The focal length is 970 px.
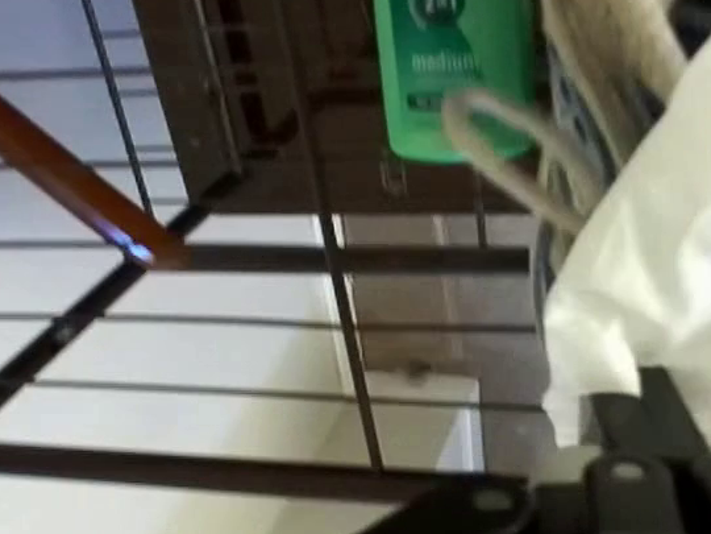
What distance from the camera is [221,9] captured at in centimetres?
63.1

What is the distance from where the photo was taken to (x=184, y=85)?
25.21 inches

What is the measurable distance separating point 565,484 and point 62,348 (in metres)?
0.39

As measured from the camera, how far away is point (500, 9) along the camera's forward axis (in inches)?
8.88

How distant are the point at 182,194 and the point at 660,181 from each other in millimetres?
550

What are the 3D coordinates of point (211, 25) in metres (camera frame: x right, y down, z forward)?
(-0.088, -0.149, 0.623)

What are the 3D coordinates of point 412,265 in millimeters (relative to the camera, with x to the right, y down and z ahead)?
(29, 0, 486)

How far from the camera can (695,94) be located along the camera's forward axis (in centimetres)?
15.1

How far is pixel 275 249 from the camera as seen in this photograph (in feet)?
1.71

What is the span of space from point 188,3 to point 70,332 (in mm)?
236

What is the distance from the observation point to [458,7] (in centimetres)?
22.7

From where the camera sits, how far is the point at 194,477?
14.45 inches

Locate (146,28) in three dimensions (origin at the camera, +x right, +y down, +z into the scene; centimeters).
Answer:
(-13.0, -15.0, 63.9)

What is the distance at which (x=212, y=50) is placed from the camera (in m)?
0.63

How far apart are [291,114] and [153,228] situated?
0.20 metres

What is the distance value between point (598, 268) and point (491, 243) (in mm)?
352

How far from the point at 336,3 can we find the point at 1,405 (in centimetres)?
31.5

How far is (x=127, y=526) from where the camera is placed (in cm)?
103.4
